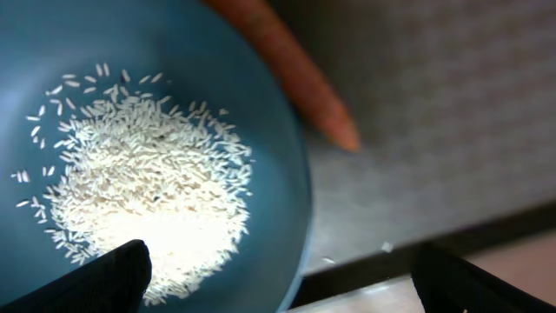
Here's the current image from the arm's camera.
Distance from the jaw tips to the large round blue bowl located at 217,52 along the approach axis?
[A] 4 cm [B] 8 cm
B
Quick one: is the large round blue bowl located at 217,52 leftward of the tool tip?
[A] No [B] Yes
B
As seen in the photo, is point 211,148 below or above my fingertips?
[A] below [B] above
B
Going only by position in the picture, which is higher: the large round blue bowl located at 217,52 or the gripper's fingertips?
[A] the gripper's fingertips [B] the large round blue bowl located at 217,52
B
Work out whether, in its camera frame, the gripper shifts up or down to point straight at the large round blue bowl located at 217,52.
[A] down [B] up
B
